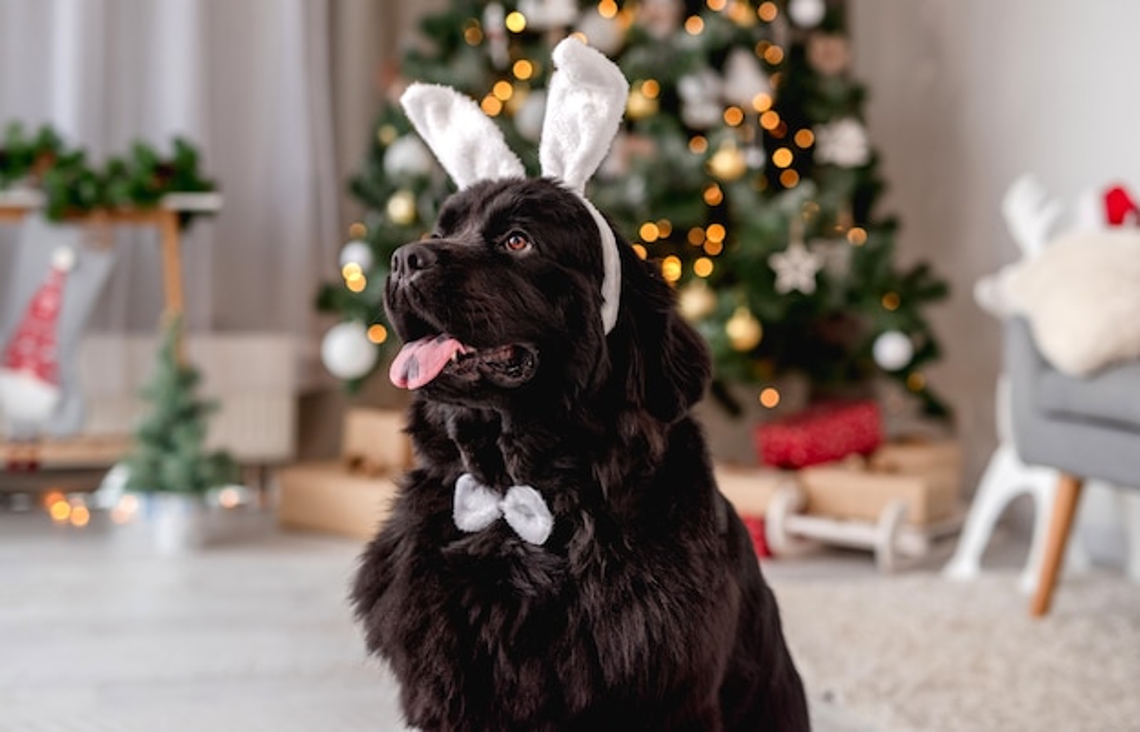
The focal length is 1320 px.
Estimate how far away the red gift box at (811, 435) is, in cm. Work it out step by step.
Endpoints: (756, 445), (882, 420)
Real span ~ 31.6 cm
Apparent span = sqrt((882 - 756)**2 + (445 - 420)**2) = 128 px
Distance = focal length * real span / apparent span = 1320 * 31.6 / 128 = 325.9 cm
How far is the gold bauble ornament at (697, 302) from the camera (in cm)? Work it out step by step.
Endpoints: (681, 313), (711, 289)
Real span ~ 9.4 cm
Apparent span = sqrt((711 - 681)**2 + (313 - 289)**2) = 38 px
Distance = focal length * real span / apparent span = 1320 * 9.4 / 38 = 326.5 cm
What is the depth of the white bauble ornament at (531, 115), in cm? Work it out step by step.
Endpoints: (537, 90), (527, 140)
Real span ~ 12.8 cm
Apparent span = sqrt((537 - 527)**2 + (140 - 90)**2) = 51 px
Distance = focal length * real span / apparent span = 1320 * 12.8 / 51 = 331.3 cm
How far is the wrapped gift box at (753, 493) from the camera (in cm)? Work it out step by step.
Endpoints: (714, 472), (792, 478)
Real span ~ 18.7 cm
Apparent span = sqrt((792 - 714)**2 + (478 - 472)**2) = 78 px
Distance = focal length * real span / apparent span = 1320 * 18.7 / 78 = 316.5 cm
